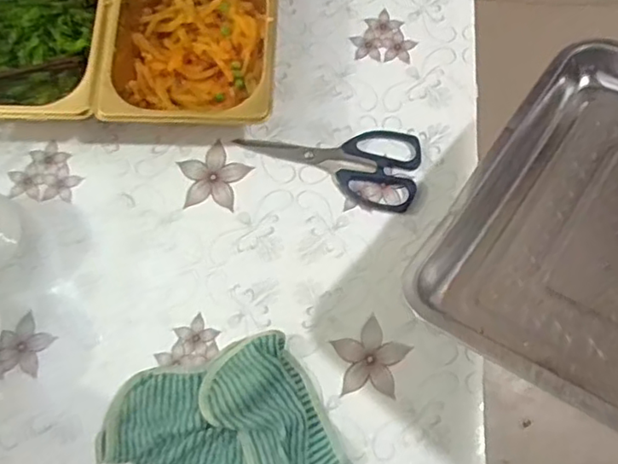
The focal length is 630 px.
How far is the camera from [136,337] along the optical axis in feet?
1.972

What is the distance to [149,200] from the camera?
0.635 meters

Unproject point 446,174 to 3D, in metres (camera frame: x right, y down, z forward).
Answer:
(0.137, -0.057, 0.615)

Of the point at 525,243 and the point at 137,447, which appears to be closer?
the point at 525,243

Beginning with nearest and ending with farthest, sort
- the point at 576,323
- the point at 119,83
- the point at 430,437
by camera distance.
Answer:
the point at 576,323, the point at 430,437, the point at 119,83

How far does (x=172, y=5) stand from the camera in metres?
0.656

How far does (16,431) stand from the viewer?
585mm

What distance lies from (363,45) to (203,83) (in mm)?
174

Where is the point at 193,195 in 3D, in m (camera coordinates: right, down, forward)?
(-0.114, -0.036, 0.632)

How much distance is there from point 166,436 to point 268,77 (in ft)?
1.097

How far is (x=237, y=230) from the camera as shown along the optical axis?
0.620 meters

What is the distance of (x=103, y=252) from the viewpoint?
628mm

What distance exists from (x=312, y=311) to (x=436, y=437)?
15.6 centimetres

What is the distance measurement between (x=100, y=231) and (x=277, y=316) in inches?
7.71

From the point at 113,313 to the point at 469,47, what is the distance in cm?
44.8

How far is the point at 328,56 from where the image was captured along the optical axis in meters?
0.664

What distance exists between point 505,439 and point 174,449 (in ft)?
2.886

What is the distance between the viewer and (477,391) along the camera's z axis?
0.562 metres

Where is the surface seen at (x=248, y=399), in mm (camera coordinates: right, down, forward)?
(-51, 144, 559)

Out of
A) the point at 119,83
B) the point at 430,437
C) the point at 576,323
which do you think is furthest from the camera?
the point at 119,83

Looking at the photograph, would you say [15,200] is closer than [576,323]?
No

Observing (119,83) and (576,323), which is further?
(119,83)

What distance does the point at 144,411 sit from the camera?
1.866 feet
